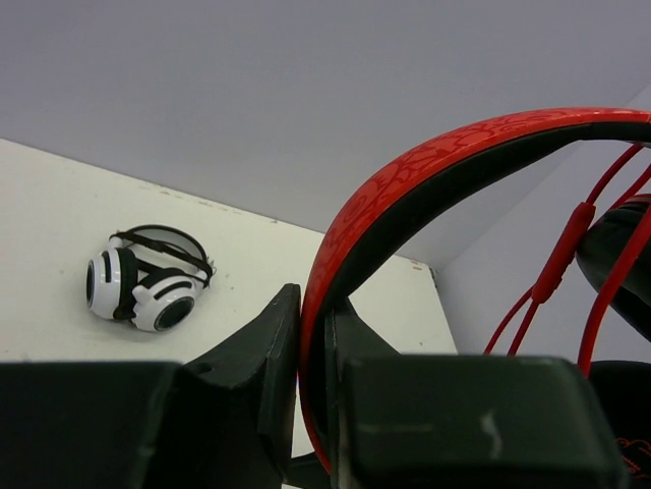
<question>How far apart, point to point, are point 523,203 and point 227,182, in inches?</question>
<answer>26.0 in</answer>
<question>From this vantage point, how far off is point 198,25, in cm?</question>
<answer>57.8 cm</answer>
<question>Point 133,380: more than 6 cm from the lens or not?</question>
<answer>Nope</answer>
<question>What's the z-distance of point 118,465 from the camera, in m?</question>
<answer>0.030 m</answer>
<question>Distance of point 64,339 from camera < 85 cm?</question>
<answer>Yep</answer>
